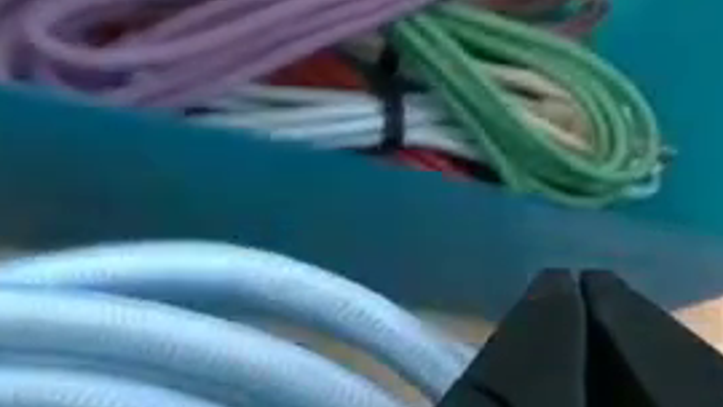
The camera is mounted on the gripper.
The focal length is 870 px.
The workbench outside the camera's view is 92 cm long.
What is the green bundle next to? It is next to some white cables held by a black tie.
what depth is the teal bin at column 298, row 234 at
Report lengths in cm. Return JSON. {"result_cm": 16.2}
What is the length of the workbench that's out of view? 92 cm
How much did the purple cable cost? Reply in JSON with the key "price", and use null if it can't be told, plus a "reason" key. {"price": null, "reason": "The photo doesn't show what the cable cost."}
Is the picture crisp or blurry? The picture is rather blurry, with soft edges and little fine detail.
